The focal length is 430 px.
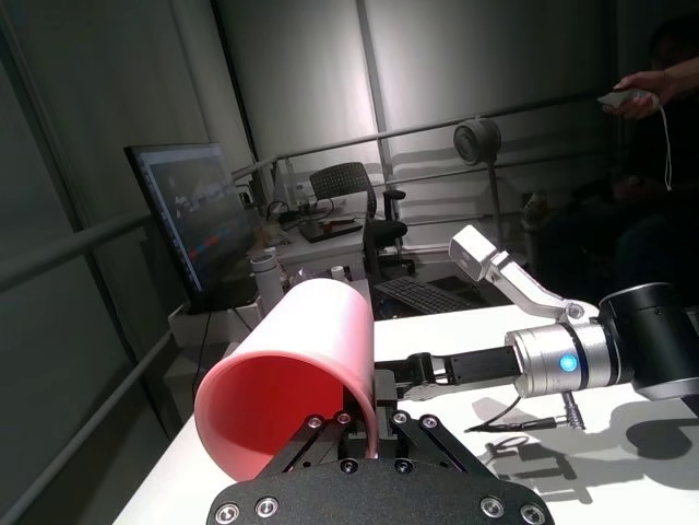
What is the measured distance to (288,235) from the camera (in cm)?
183.1

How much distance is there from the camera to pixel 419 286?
1382 mm

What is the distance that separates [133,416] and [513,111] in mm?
2747

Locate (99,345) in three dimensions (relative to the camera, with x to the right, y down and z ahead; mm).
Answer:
(-693, 234, 1197)

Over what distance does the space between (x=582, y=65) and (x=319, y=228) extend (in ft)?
6.896

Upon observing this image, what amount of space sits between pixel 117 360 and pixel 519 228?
2712 millimetres

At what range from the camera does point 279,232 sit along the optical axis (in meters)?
1.749

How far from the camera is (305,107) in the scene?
3.024 meters

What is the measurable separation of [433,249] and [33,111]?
2601mm

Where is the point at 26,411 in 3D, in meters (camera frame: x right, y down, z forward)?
(-0.700, 0.329, 0.929)

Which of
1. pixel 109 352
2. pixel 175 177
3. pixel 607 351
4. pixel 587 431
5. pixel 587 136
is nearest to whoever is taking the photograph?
pixel 607 351

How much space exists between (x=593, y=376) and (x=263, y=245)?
1404 millimetres

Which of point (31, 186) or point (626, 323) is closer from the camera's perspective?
point (626, 323)

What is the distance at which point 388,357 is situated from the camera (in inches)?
25.33

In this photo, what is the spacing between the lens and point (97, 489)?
109.5 cm

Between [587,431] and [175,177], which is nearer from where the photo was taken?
[587,431]

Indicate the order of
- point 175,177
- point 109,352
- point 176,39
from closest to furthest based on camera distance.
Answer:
point 175,177
point 109,352
point 176,39

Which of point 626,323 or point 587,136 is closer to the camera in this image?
point 626,323

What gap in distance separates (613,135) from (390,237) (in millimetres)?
1615

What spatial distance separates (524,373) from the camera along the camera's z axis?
1.110 feet

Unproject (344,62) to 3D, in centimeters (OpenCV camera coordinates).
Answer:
(-0.9, -133.8, 287.0)

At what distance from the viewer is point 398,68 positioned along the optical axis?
9.290 feet

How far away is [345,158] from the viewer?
10.145ft
